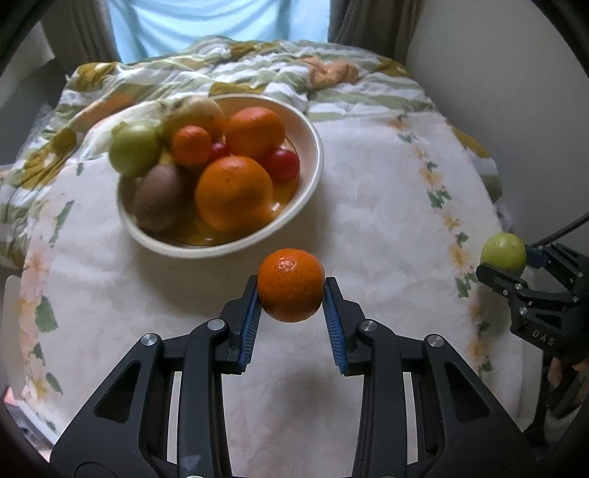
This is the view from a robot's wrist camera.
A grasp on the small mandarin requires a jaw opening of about 31 millimeters.
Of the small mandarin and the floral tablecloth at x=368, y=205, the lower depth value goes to the small mandarin.
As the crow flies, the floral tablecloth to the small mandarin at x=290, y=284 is 139 millimeters.
